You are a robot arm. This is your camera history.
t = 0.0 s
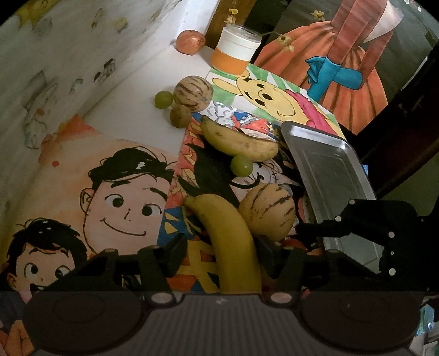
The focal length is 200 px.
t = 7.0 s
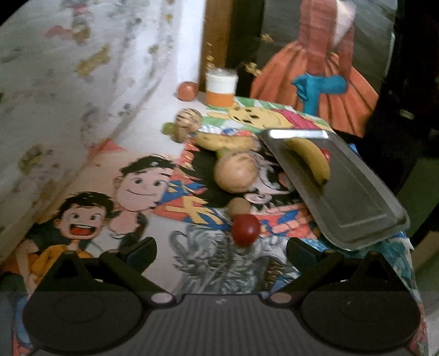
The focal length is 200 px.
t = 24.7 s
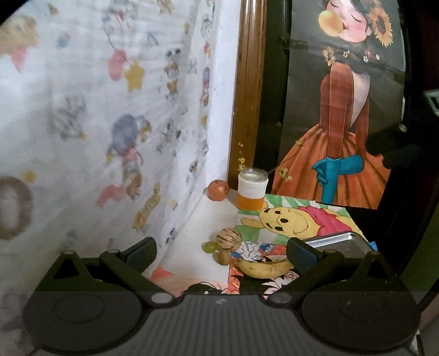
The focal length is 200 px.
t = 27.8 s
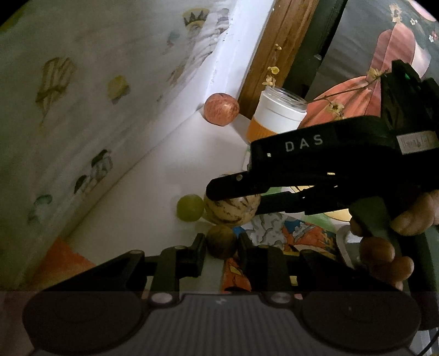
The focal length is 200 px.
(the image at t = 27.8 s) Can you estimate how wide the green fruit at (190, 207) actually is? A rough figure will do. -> 25 mm
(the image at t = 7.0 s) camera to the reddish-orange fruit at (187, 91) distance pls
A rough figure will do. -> 510 mm or so.
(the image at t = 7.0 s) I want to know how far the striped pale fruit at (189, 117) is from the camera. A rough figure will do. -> Roughly 347 mm.
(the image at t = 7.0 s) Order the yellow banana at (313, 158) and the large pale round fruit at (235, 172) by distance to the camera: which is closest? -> The large pale round fruit is closest.
